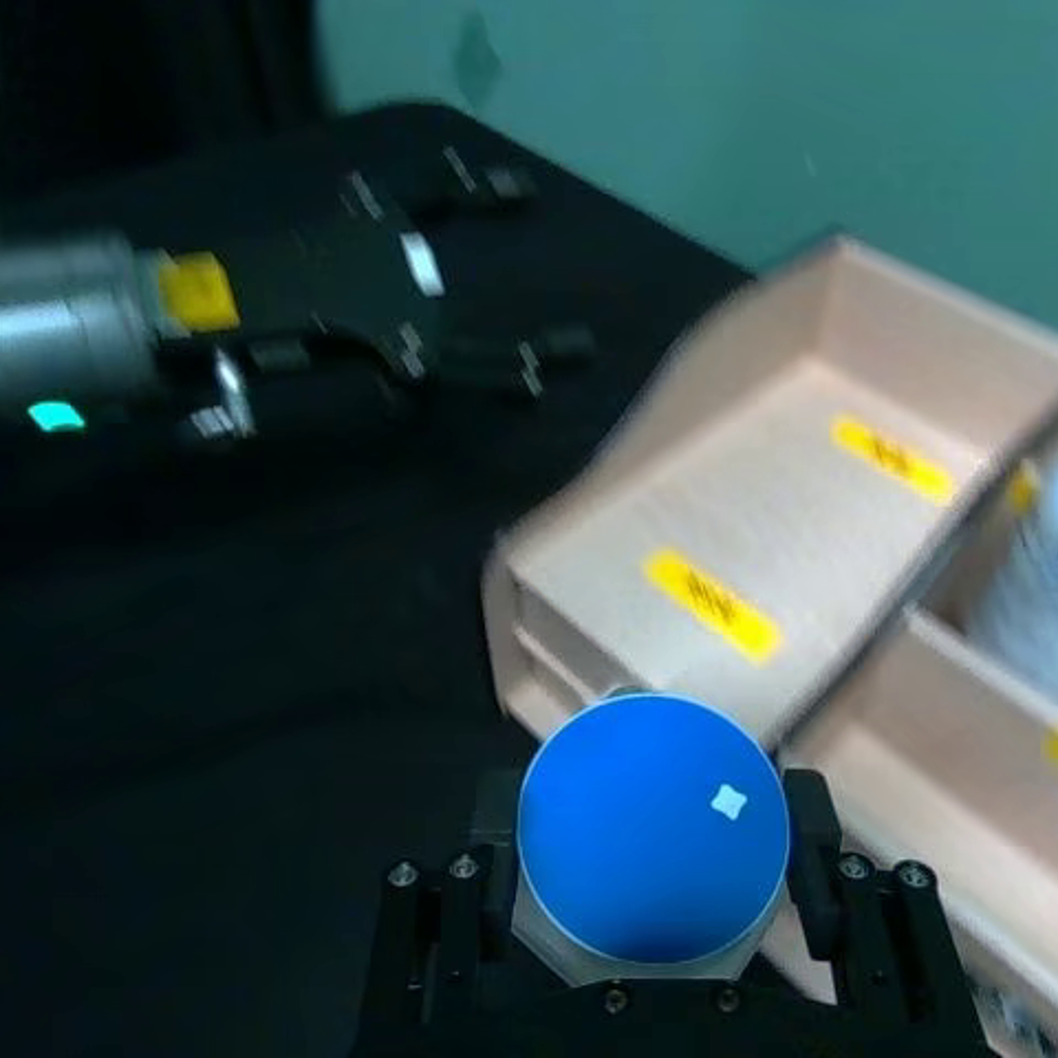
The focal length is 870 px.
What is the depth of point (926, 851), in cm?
26.7
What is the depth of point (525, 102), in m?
0.678
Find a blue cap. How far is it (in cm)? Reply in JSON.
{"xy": [657, 829], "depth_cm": 15.1}
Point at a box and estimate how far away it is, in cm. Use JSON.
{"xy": [794, 510], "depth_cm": 31.1}
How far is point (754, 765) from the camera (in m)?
0.156
